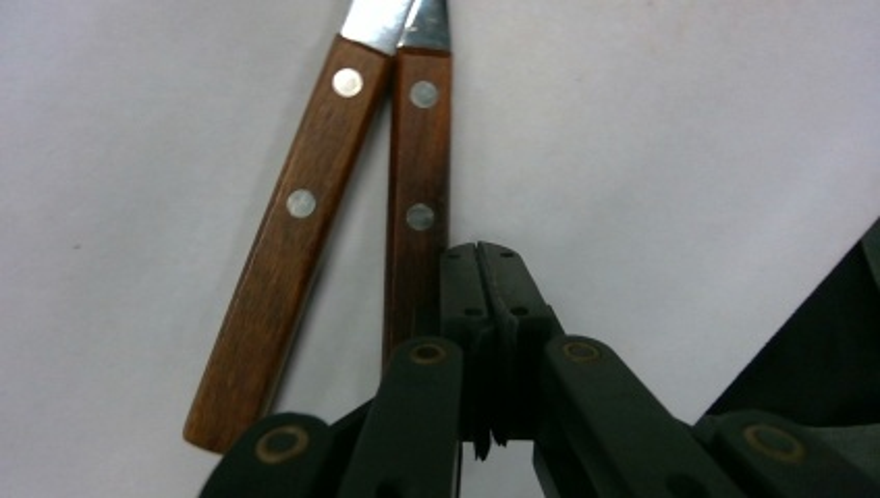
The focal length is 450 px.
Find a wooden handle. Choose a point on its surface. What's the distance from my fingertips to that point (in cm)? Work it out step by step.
Where the fingertips would meet: pixel (478, 279), depth ≈ 11.4 cm
Wooden handle: pixel (258, 330), depth ≈ 10.3 cm
Ahead = object depth - fingertip depth = 10.3 - 11.4 = -1.1 cm
Right of the fingertips ≈ -5.1 cm
Down from the fingertips ≈ 1.1 cm
Distance = √(ahead² + right² + down²) = √((-1.1)² + (-5.1)² + 1.1²) = 5.3 cm
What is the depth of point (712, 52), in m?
0.115
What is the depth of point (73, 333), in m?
0.105
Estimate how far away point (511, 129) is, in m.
0.112
